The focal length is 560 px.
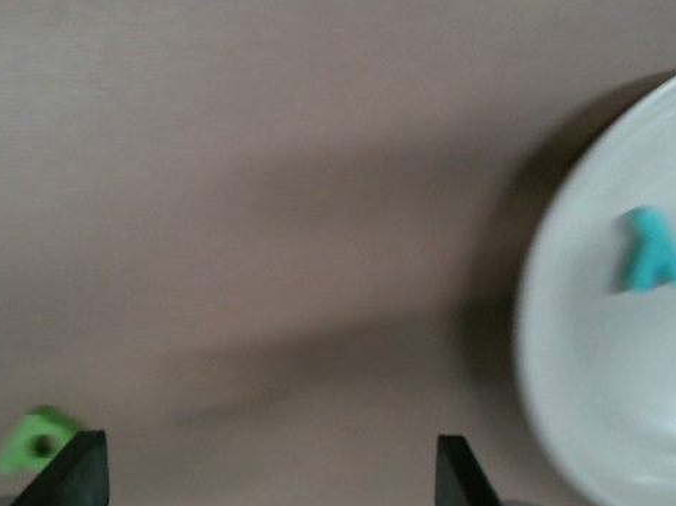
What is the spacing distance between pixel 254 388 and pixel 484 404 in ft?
0.32

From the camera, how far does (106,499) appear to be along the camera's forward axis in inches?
5.81

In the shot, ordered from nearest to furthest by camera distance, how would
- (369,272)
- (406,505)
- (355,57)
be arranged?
(355,57), (369,272), (406,505)

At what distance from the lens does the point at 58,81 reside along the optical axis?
7.73 inches

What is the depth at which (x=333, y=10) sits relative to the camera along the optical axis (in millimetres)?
199

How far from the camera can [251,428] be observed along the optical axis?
236 mm

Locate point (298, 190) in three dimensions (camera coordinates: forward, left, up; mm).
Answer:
(213, 15, 24)

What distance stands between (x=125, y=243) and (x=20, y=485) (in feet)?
0.39

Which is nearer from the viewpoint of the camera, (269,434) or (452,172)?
(452,172)

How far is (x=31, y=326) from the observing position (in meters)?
0.22

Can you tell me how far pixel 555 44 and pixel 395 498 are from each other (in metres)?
0.20

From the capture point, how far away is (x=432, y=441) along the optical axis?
24.4 cm

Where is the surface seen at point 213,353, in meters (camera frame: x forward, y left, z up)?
(0.226, 0.051, -0.041)

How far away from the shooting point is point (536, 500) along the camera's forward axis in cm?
25.6

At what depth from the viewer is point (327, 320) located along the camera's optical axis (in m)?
0.23

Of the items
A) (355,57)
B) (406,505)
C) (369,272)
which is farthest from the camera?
(406,505)

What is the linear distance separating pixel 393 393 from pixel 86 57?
0.581ft

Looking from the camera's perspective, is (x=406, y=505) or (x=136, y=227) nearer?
(x=136, y=227)

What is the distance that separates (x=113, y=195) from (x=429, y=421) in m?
0.16

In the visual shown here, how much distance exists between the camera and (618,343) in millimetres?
234

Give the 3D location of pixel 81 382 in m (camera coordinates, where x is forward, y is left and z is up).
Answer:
(0.225, 0.105, -0.053)

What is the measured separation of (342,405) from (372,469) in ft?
0.11

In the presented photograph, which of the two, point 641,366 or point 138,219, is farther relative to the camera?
point 641,366
